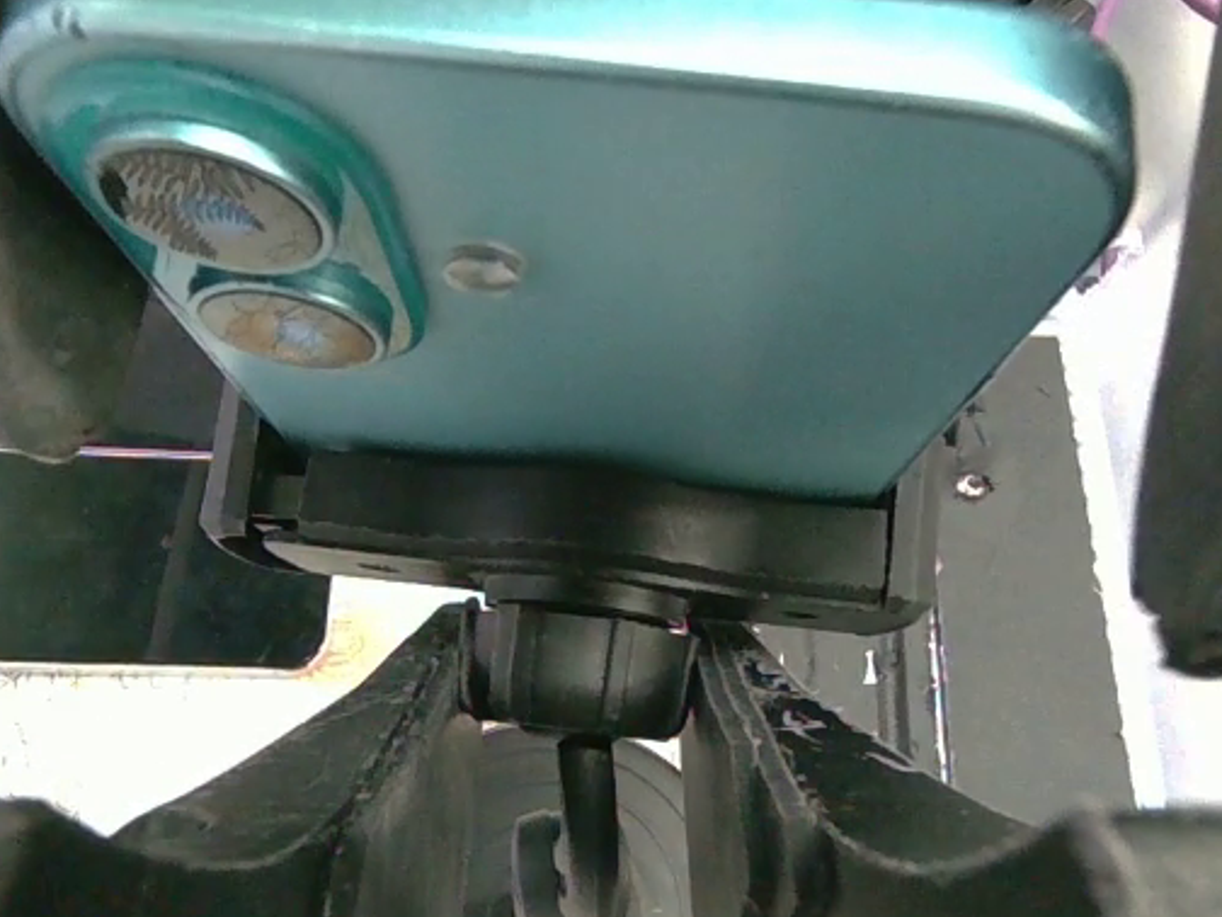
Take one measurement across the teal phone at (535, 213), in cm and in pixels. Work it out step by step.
True size ~ 6.8 cm
Opposite edges: (51, 165), (1081, 268)
Size in pixels = sqrt((1081 - 51)**2 + (268 - 165)**2) = 1035 px
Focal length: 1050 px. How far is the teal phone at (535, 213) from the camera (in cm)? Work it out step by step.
Distance from the camera = focal length * true size / size in pixels = 1050 * 6.8 / 1035 = 6.9 cm
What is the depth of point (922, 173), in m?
0.06
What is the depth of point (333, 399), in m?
0.10
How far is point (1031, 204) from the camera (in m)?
0.06
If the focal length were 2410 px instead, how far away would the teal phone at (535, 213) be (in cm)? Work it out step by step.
Distance from the camera = focal length * true size / size in pixels = 2410 * 6.8 / 1035 = 15.8 cm
